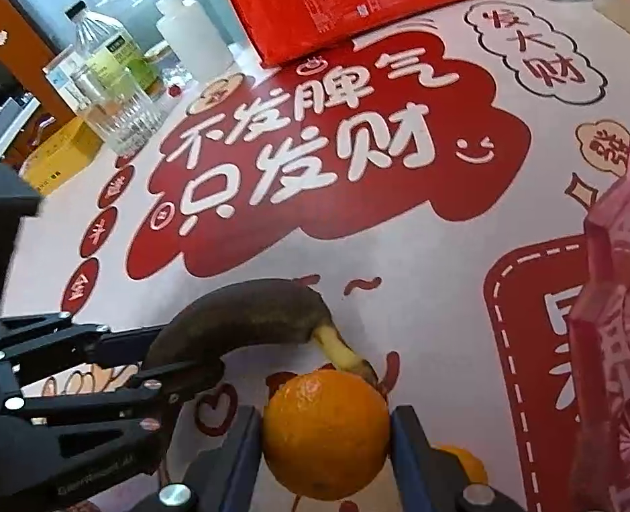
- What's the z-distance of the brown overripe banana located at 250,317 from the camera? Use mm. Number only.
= 191
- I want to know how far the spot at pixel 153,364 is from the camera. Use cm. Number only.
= 18.9
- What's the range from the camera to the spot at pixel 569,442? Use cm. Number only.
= 13.2
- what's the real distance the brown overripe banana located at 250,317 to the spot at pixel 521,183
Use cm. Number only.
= 16.9
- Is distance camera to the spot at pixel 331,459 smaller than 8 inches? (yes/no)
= yes
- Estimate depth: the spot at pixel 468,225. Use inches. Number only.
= 8.4
